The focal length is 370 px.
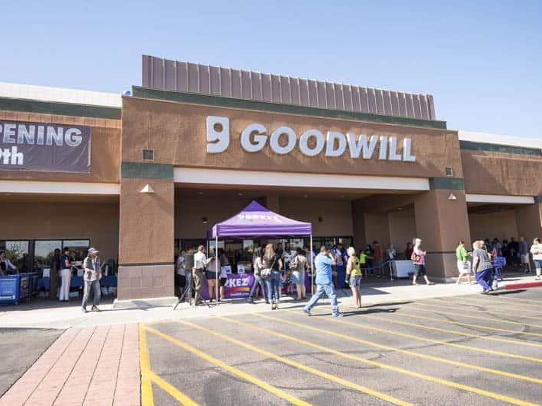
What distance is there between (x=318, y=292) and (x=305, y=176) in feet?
22.0

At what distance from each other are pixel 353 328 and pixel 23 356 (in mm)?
6451

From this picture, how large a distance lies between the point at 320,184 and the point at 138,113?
775cm

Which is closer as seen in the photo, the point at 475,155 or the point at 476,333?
the point at 476,333

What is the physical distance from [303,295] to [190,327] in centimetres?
532

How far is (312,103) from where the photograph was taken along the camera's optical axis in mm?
17428

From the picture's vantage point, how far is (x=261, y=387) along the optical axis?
4.64 metres

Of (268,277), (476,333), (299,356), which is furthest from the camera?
(268,277)

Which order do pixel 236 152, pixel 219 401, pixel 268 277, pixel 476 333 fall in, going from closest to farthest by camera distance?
pixel 219 401 → pixel 476 333 → pixel 268 277 → pixel 236 152

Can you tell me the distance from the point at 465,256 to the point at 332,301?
922 centimetres

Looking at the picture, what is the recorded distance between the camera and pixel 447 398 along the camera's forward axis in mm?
4249

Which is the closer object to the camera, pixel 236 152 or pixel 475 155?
pixel 236 152

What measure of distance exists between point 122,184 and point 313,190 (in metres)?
8.09

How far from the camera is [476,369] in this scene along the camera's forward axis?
5.25m

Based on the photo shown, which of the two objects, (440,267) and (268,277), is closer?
(268,277)

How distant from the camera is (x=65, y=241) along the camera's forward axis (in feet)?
54.6

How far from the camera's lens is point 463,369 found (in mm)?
5228

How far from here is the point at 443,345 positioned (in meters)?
6.59

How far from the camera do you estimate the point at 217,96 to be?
14.5 m

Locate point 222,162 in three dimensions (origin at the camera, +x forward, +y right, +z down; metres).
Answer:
(13.93, -1.84, -1.54)

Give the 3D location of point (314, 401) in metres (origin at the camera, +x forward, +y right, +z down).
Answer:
(4.17, 0.49, 2.25)

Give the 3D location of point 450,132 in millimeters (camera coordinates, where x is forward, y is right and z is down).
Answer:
(18257, 8739, -3430)

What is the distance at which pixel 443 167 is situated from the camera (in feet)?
58.3
